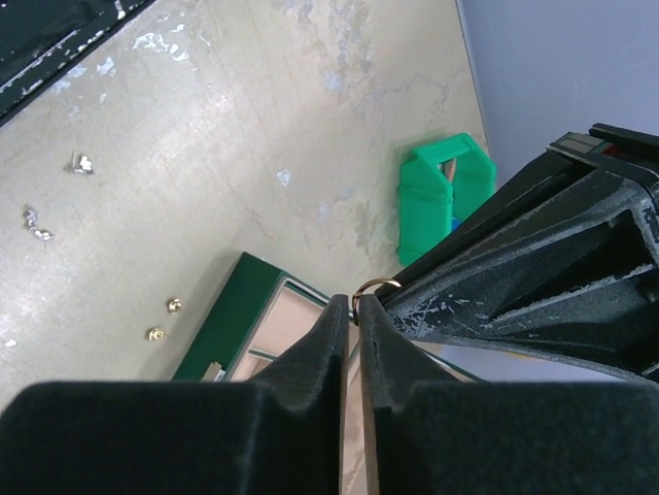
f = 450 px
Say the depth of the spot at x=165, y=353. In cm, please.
40.4 centimeters
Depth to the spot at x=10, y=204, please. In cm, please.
29.5 centimeters
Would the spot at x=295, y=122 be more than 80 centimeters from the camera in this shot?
No
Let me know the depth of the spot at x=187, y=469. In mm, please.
31 millimeters
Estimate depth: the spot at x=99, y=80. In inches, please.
12.2 inches
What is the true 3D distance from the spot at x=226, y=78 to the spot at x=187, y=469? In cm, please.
38.3 centimeters
